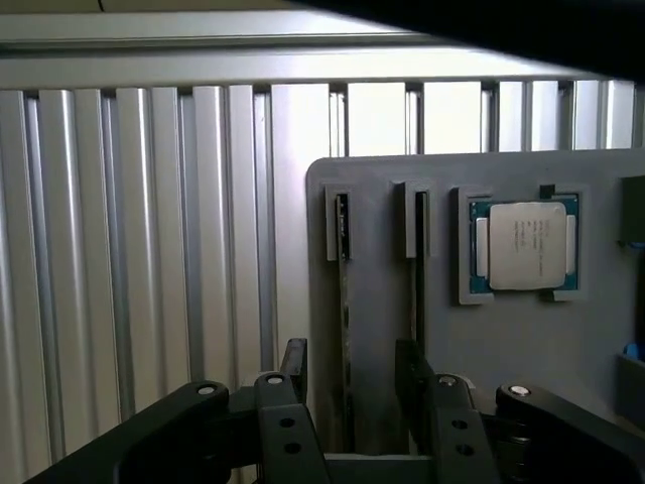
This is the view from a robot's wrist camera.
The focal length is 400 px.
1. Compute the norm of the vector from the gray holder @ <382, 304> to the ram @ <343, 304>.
about 1.2 inches
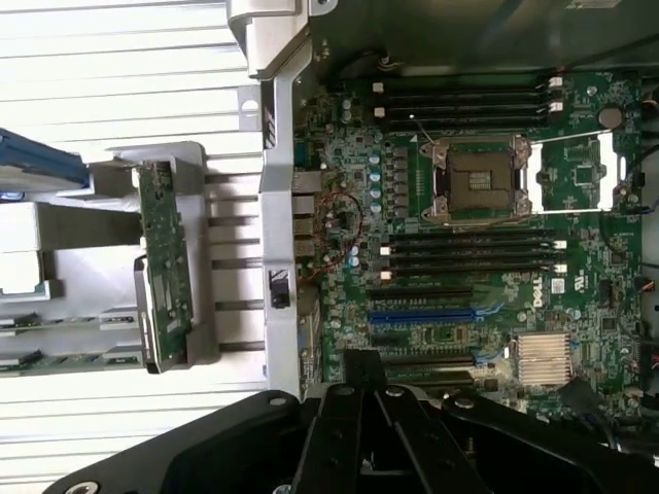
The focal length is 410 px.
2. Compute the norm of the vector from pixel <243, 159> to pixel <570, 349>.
about 13.5 inches
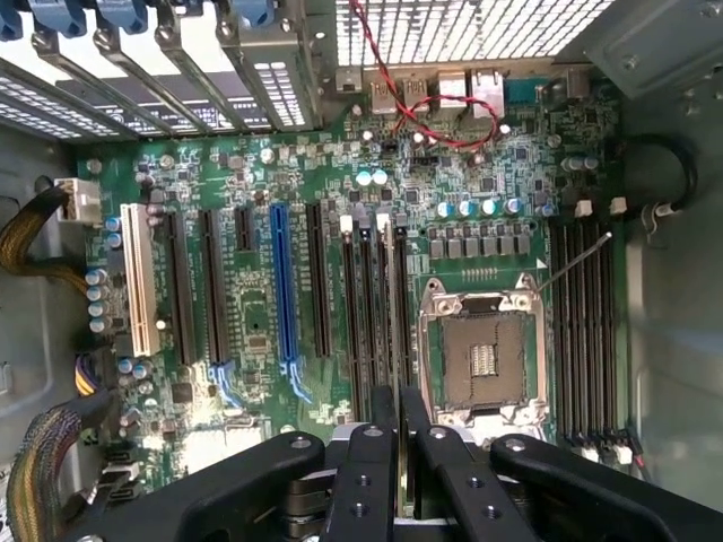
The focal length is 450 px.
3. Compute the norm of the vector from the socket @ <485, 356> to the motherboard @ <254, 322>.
about 5.6 inches
